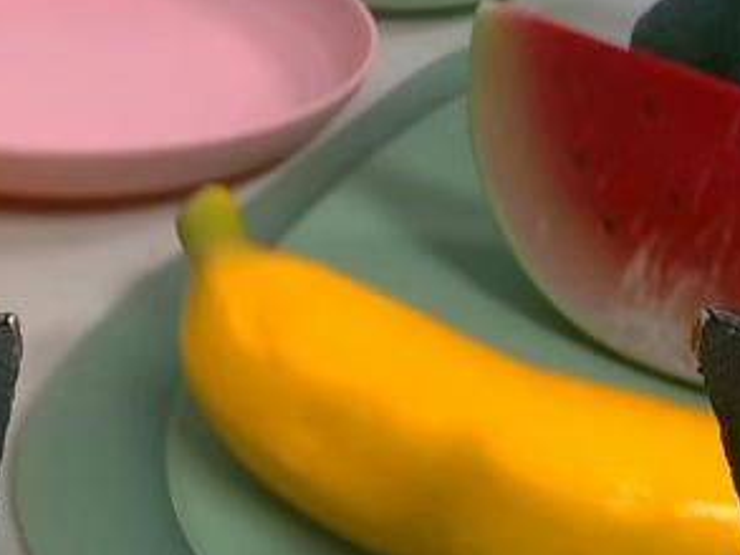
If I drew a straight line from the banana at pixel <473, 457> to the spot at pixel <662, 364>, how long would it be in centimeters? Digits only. 8.3
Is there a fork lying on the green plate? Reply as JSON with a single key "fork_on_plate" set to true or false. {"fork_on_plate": false}
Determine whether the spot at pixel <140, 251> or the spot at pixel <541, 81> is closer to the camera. spot at pixel <541, 81>
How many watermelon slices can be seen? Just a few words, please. One watermelon slice.
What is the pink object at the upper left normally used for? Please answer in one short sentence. It is normally used for holding or serving food.
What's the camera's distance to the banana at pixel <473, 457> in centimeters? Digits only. 14.9
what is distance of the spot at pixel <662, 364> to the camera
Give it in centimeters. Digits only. 21.8
